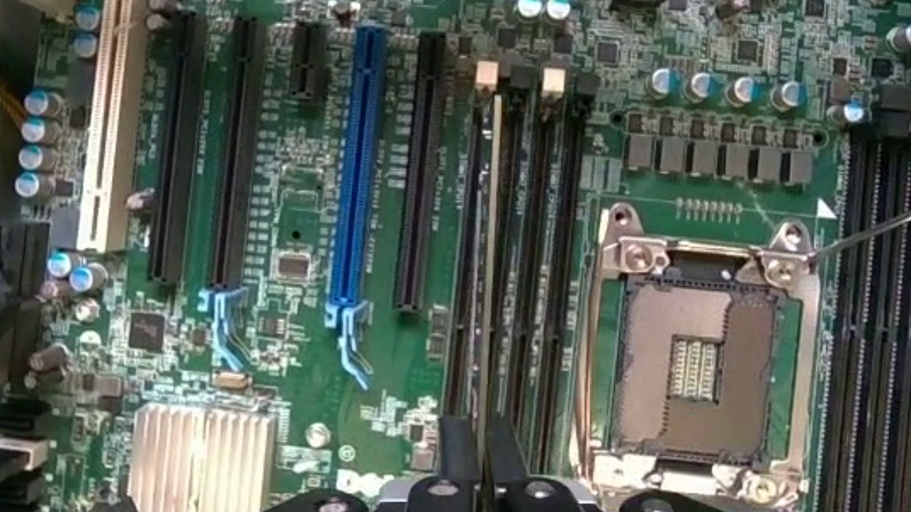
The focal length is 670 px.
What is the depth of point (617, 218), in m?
0.224
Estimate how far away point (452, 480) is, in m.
0.114
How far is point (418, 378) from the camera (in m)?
0.223
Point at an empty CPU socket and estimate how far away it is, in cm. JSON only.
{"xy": [695, 351], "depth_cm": 21.9}
